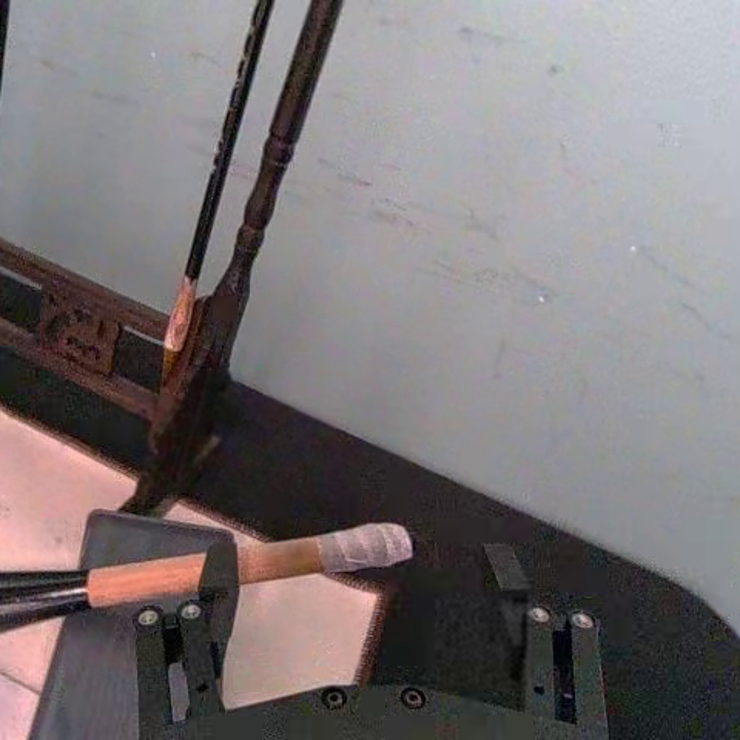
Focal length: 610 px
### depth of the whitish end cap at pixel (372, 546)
219 millimetres.

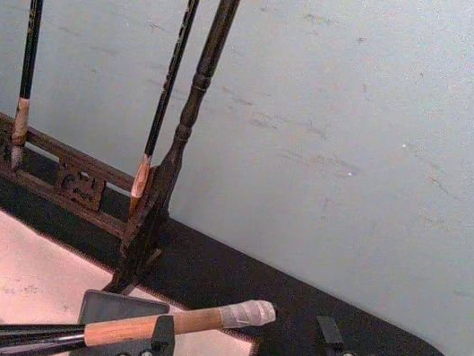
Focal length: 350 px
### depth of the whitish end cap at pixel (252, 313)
215 millimetres.

